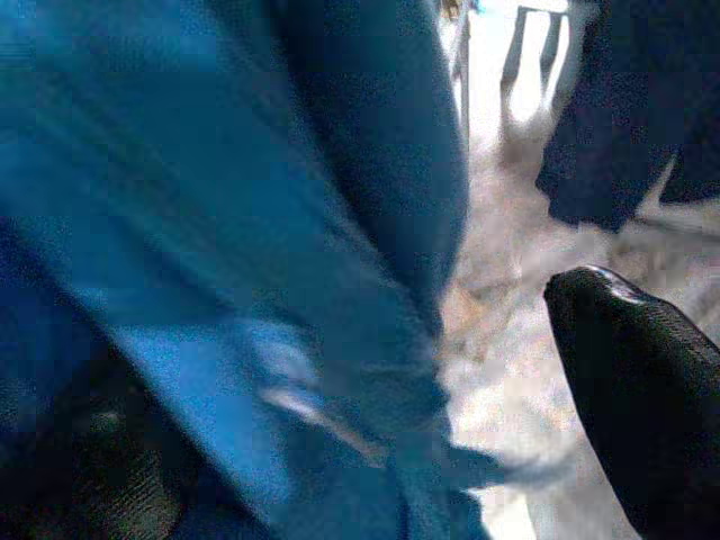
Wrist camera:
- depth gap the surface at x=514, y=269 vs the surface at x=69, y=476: 39.2 inches
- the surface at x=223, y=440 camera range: 2.7 inches
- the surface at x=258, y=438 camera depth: 2.8 inches
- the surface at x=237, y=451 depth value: 2.8 inches
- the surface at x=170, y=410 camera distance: 2.6 inches
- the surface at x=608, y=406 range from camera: 2.9 inches
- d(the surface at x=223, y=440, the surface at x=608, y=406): 2.5 inches
